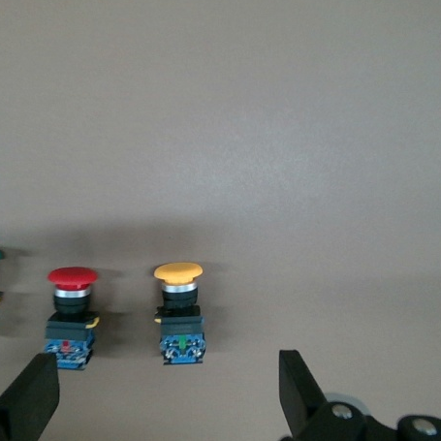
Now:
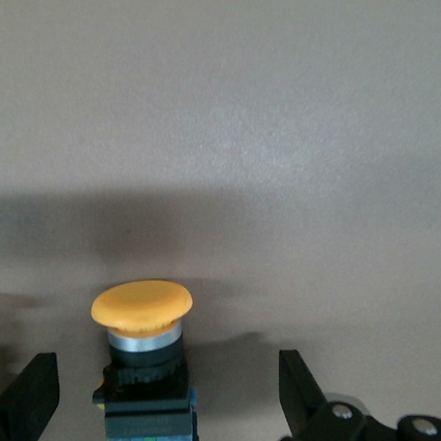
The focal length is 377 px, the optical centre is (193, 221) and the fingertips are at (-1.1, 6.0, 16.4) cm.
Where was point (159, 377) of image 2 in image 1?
[187, 305]
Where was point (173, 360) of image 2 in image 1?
[193, 297]
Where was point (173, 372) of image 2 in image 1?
[193, 303]
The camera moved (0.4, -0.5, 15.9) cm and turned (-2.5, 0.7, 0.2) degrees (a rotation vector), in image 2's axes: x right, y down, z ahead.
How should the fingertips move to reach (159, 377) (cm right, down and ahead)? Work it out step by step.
Same point in image 1: (187, 305)
Lens distortion: small
Without the rotation = (187, 305) rotated by (2.5, -0.7, -0.2) degrees = (183, 288)
Parallax in y = 288 - 377 = -89 px
Pixels from centre = 288 - 221 = 67 px
Depth = (focal length × move down - pixels from centre × move ahead) / parallax = (377 × (-0.5) - 67 × 15.9) / (-89) = (-188.5 - 1065.3) / (-89) = -1253.8 / (-89) = 14.1 cm
Right of the camera = (x - centre x) × depth / focal length = (159 - 193) × 14.1 / 377 = -1.3 cm
Down from the camera = (y - centre y) × depth / focal length = (377 - 221) × 14.1 / 377 = 5.8 cm
Offset = (right, down, depth) - fingertips = (-1.3, 5.8, 14.1) - (-1.1, 6.0, 16.4) = (-0.2, -0.2, -2.3) cm
Between the fingers? yes
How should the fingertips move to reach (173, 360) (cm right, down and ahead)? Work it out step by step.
Same point in image 1: (193, 297)
Lens distortion: small
Without the rotation = (193, 297) rotated by (2.5, -0.7, -0.2) degrees = (189, 280)
Parallax in y = 280 - 360 = -80 px
Pixels from centre = 280 - 221 = 59 px
Depth = (focal length × move down - pixels from centre × move ahead) / parallax = (377 × (-0.5) - 59 × 15.9) / (-80) = (-188.5 - 938.1) / (-80) = -1126.6 / (-80) = 14.1 cm
Right of the camera = (x - centre x) × depth / focal length = (173 - 193) × 14.1 / 377 = -0.7 cm
Down from the camera = (y - centre y) × depth / focal length = (360 - 221) × 14.1 / 377 = 5.2 cm
Offset = (right, down, depth) - fingertips = (-0.7, 5.2, 14.1) - (-1.1, 6.0, 16.4) = (0.4, -0.8, -2.3) cm
Between the fingers? maybe
